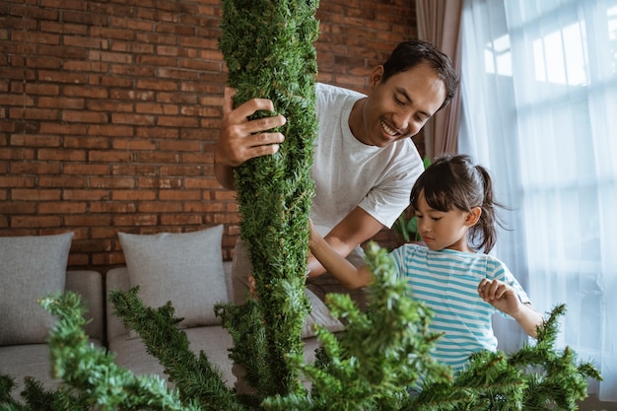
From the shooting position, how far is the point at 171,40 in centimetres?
366

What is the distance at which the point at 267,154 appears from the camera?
1.81 ft

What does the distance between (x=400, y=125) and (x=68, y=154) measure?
268cm

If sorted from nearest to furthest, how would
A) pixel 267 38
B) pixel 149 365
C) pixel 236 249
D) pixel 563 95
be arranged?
pixel 267 38 → pixel 236 249 → pixel 149 365 → pixel 563 95

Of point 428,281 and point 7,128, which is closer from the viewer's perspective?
point 428,281

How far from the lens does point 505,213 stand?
3375 mm

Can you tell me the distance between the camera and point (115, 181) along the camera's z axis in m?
3.49

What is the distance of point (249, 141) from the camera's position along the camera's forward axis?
1.85ft

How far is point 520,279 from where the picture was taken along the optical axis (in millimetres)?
3270

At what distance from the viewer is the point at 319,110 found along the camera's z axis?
1.61 metres

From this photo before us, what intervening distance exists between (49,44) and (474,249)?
3.03 meters

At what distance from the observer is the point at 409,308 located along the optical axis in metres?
0.33

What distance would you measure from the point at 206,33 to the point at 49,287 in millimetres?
2045

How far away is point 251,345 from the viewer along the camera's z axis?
596 millimetres

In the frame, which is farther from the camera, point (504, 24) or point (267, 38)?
point (504, 24)

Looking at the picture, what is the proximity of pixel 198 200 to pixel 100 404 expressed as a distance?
3.39 meters

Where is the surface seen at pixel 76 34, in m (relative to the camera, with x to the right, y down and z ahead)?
(-1.54, -1.14, 3.44)

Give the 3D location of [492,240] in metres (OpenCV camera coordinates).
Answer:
(0.59, 0.11, 1.67)

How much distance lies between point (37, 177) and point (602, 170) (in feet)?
11.0

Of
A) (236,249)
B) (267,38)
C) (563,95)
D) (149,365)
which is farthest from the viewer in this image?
(563,95)

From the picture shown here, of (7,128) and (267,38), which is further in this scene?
(7,128)

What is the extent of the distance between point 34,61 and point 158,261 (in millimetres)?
1567

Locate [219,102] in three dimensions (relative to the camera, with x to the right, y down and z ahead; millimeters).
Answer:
(-653, -750, 3785)
